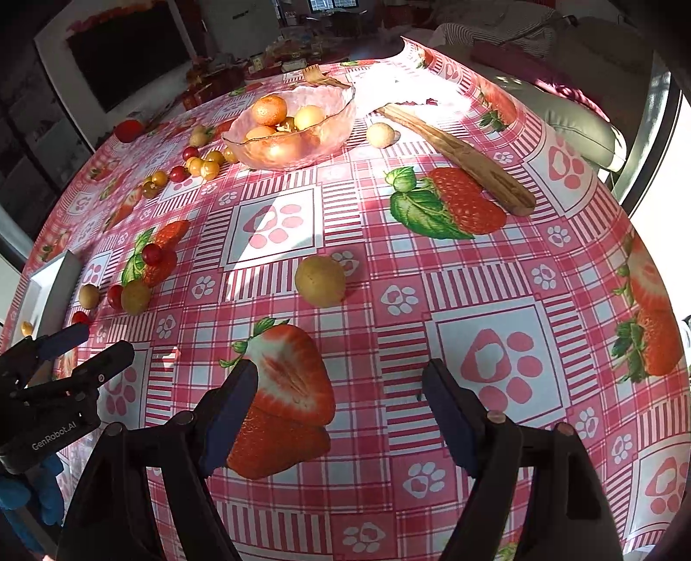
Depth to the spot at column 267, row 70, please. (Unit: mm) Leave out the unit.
1297
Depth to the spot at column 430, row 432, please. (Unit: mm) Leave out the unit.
105
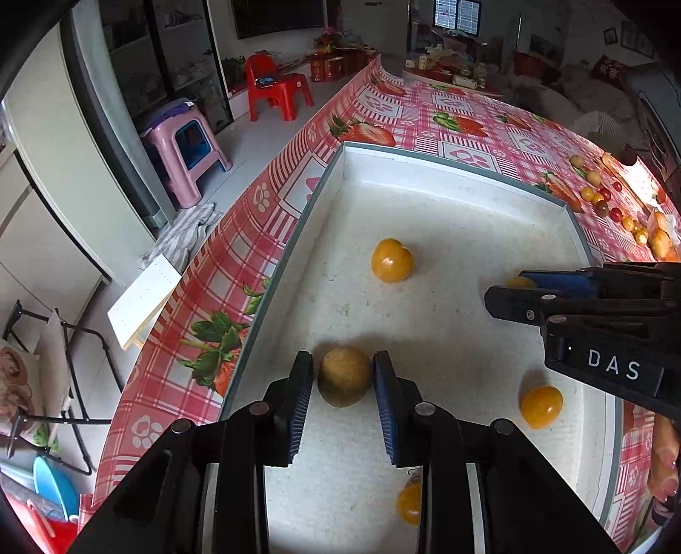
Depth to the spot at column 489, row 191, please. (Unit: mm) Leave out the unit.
184
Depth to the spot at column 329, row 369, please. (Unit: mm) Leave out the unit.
108
